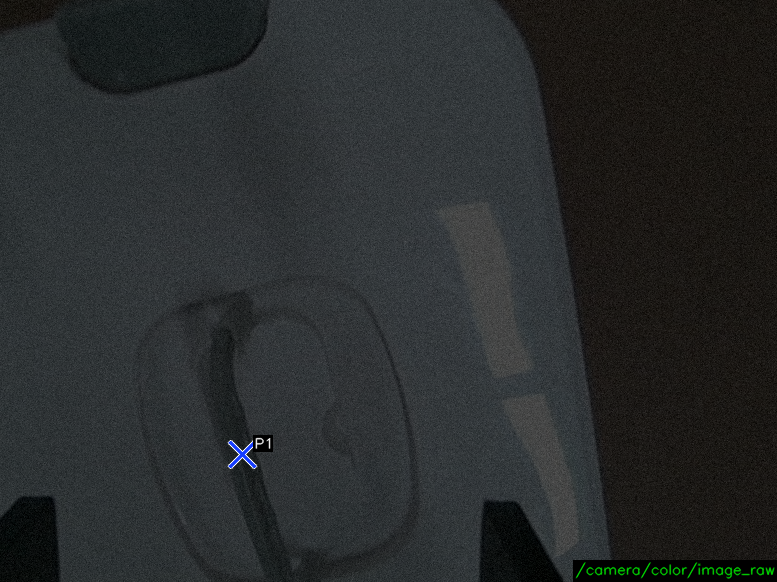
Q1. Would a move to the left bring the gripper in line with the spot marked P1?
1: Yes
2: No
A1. 1: Yes

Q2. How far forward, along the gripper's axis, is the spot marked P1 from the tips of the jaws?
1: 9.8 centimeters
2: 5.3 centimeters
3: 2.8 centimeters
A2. 1: 9.8 centimeters

